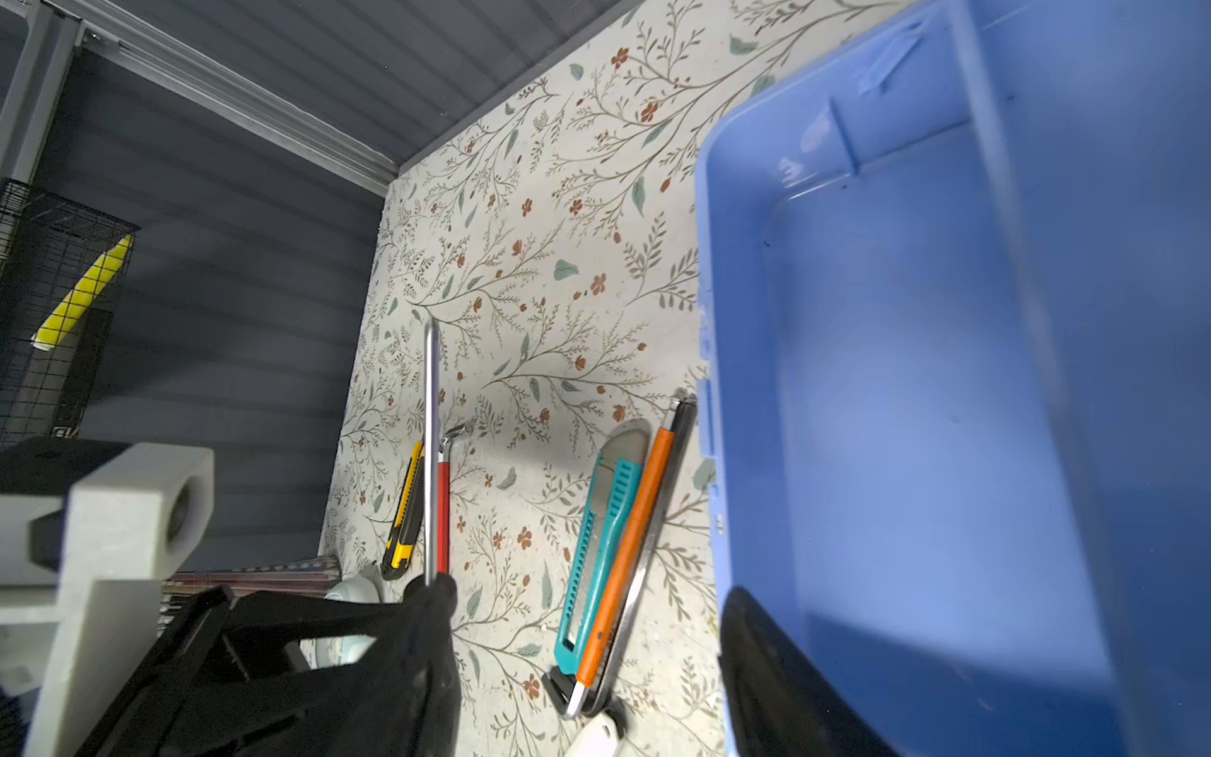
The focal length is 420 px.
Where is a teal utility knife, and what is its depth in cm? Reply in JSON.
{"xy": [620, 461], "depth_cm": 27.6}
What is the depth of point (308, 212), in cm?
67.6
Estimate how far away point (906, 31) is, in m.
0.15
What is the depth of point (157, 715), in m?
0.13
